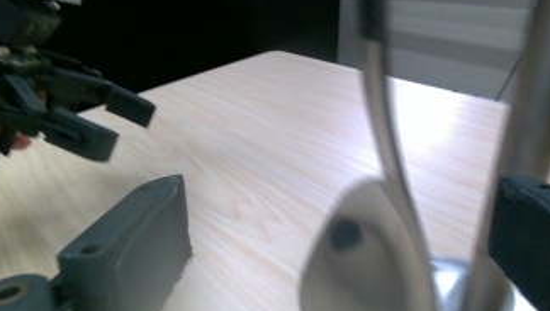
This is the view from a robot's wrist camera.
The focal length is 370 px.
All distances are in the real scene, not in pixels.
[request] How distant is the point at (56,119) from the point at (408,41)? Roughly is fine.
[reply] 1.37 m.
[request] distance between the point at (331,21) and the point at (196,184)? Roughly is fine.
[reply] 1.10 m.
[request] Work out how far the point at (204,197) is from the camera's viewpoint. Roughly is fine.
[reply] 0.35 m.
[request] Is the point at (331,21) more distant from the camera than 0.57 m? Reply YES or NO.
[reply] YES.
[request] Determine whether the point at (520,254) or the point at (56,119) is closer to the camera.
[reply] The point at (520,254).
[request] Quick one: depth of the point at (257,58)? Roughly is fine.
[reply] 0.71 m.
